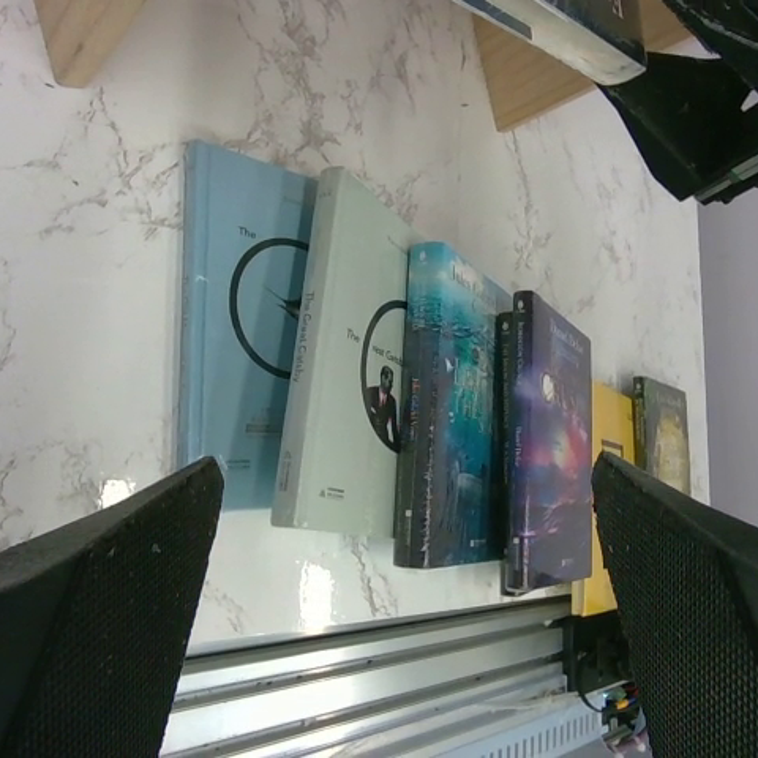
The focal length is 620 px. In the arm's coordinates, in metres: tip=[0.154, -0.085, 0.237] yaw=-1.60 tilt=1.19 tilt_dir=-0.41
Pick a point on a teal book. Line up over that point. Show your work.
Teal book: at (248, 209)
Spot straight below the gripper: (102, 472)
Offset right in the picture: about 0.067 m
Offset up in the picture: about 0.159 m
Picture right, in the arm's axes = (cos(yaw), sin(yaw)) = (cos(-1.60), sin(-1.60)) = (-0.029, -1.000)
Picture up, in the arm's axes = (-sin(yaw), cos(yaw)) = (1.000, -0.029)
Move = offset right * picture right + offset up * picture up = 0.067 * (-0.029, -1.000) + 0.159 * (1.000, -0.029) = (0.157, -0.072) m
New position = tip + move = (0.154, -0.085) + (0.157, -0.072) = (0.311, -0.157) m
Length of the move = sqrt(0.157^2 + (-0.072)^2) = 0.173 m
Lined up to begin with (within 0.02 m)? 0.173 >= 0.02, so no
